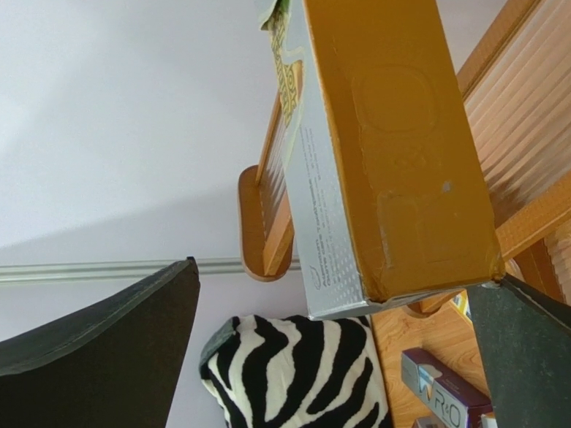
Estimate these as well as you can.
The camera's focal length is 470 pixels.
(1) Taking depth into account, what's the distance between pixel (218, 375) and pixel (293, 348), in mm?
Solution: 165 mm
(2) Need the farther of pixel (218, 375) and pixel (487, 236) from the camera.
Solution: Pixel (218, 375)
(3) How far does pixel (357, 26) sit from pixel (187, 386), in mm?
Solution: 1016 mm
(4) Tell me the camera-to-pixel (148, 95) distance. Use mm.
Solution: 580 mm
